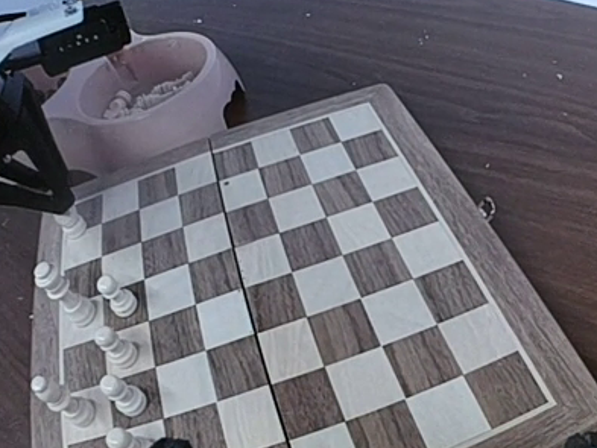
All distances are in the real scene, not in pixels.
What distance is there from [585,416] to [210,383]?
7.18 inches

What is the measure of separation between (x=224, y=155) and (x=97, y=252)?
0.367 feet

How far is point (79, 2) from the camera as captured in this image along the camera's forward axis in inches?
10.08

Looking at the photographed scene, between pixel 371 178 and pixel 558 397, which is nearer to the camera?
pixel 558 397

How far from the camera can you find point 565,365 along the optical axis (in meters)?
0.218

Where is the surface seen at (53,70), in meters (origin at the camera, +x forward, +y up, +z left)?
(0.260, 0.083, 0.140)

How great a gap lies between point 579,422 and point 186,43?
0.429 m

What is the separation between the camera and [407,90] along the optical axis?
1.367 ft

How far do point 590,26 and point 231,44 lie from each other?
37.8cm

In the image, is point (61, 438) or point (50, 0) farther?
point (50, 0)

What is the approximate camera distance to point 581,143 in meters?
0.339

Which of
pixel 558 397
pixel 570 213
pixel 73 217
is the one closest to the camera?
pixel 558 397

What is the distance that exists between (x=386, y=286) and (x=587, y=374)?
0.372 ft

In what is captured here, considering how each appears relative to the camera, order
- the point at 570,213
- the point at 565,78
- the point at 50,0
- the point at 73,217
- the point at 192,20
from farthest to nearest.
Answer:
the point at 50,0 → the point at 192,20 → the point at 565,78 → the point at 73,217 → the point at 570,213

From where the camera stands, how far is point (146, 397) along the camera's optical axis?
0.254m

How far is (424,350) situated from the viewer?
241mm

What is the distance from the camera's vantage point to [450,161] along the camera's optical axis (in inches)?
13.92

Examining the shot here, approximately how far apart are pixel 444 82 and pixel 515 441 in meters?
0.307

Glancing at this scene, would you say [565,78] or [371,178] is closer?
[371,178]

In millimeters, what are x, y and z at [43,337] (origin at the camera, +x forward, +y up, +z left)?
(292, -71, 160)

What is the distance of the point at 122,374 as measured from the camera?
0.267m

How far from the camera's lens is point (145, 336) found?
280 millimetres

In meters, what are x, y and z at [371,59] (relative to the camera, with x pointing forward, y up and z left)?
(0.456, 0.151, -0.065)
